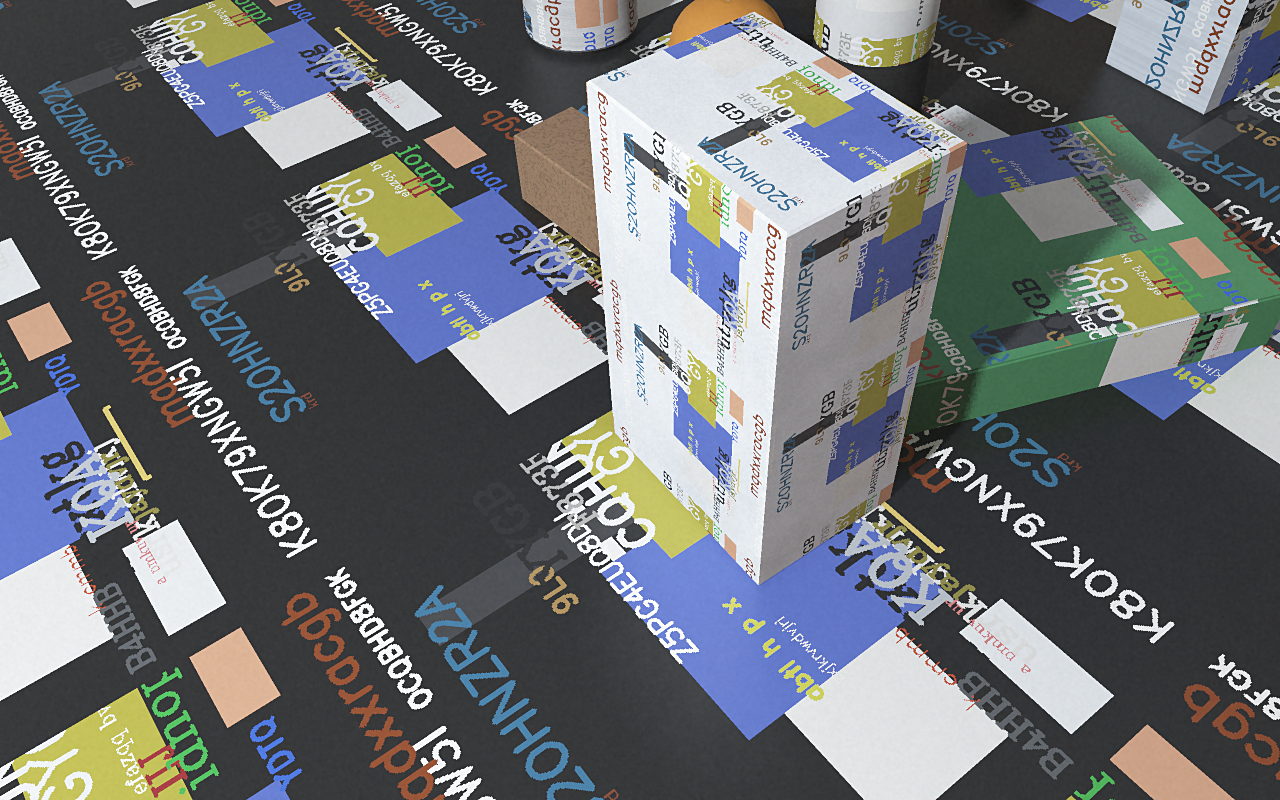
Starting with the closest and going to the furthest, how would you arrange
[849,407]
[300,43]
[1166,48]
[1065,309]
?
[849,407]
[1065,309]
[1166,48]
[300,43]

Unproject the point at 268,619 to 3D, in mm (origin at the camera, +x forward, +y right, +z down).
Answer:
(393, -131, 78)

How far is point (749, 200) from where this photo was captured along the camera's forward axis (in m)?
0.286

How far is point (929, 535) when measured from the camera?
407mm

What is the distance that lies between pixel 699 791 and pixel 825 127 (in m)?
0.204

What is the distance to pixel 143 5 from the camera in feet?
2.276

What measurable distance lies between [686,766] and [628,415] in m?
0.133

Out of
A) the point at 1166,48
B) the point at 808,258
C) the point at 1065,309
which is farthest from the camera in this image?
the point at 1166,48

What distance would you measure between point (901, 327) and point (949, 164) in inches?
2.28

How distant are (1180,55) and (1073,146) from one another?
0.114 m

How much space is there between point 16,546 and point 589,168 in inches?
10.93

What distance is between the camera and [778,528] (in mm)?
376

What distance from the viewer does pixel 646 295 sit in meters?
0.360

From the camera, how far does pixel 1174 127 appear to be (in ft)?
1.870

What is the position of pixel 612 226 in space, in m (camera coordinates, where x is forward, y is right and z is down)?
(0.358, -0.009, -0.056)

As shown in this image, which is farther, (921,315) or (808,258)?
(921,315)

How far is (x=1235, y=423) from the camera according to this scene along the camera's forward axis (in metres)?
0.438

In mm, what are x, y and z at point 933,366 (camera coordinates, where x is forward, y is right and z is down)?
(423, 112, -13)

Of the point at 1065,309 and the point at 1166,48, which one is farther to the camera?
the point at 1166,48

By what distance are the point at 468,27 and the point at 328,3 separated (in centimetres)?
9.7

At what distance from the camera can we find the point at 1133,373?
453 millimetres

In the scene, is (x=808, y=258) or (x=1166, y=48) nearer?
(x=808, y=258)

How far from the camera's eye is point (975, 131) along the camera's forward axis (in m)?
0.574
